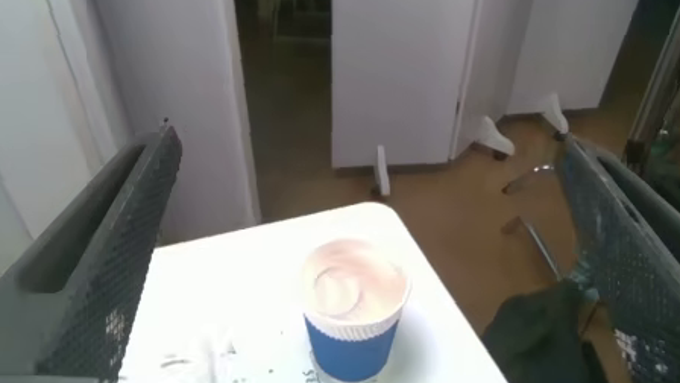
> Pick the nearer of the spot at (290, 111) and the spot at (528, 199).
the spot at (528, 199)
> distance from camera to the spot at (105, 15)? Don't use digits.
ninety-nine centimetres
> Depth of the spot at (533, 15) from the viewer? Don't use digits.
one hundred sixty-eight centimetres
> Do you think the spot at (208, 356) or the spot at (358, 85) is closer to the camera?
the spot at (208, 356)
> How far is the spot at (358, 85) located from the spot at (290, 111)? Don't use digits.
fifty-nine centimetres
> Please give distance of the spot at (469, 224) from the spot at (528, 199). Don't use digits.
twenty-four centimetres
